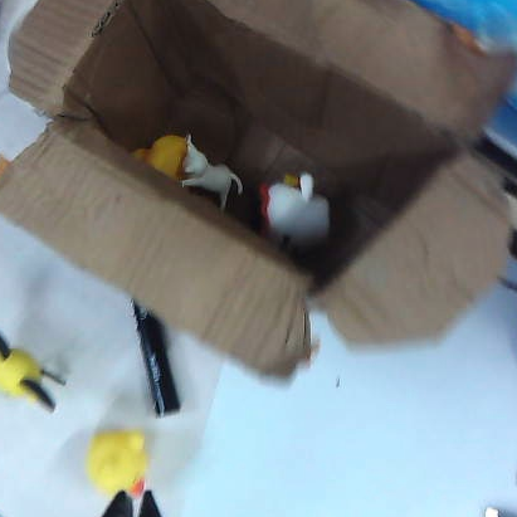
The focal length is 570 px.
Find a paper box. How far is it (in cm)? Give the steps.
Position in the image: (323, 76)
Endpoints: (14, 161), (496, 183)
Apparent size = √((496 − 14)² + (183 − 161)²) = 483 px
True size ≈ 24.8 cm
Depth = focal length × true size / apparent size = 570 × 24.8 / 483 = 29.3 cm
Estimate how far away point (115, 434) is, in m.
0.353
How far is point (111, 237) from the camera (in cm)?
30.8
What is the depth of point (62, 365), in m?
0.406
